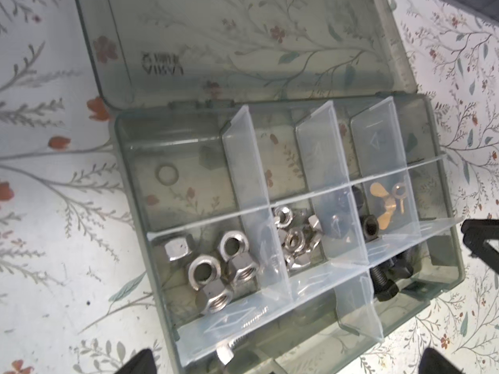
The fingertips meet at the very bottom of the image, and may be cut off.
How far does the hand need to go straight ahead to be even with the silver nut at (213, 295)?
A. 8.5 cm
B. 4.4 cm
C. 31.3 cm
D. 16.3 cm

A.

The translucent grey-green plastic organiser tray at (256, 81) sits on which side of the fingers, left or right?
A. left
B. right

A.

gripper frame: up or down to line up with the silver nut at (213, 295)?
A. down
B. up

A.

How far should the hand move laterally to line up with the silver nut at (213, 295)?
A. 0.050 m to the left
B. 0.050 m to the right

A.

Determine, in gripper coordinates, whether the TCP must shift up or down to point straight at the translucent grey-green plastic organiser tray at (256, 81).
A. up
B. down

A.

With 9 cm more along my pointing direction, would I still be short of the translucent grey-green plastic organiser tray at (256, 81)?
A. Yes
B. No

A.

